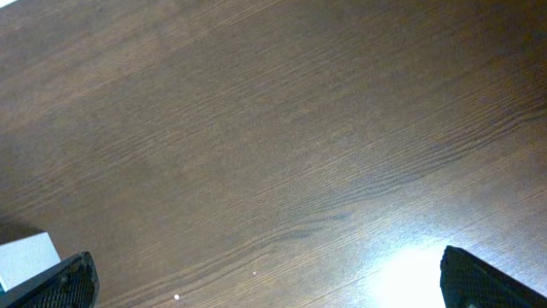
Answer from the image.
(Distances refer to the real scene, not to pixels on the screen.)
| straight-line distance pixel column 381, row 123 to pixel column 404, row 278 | 19 cm |
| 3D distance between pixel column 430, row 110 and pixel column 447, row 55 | 7 cm |
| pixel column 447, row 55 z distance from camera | 43 cm |
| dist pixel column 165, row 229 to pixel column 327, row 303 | 21 cm |
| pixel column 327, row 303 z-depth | 40 cm |
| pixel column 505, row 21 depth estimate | 43 cm |
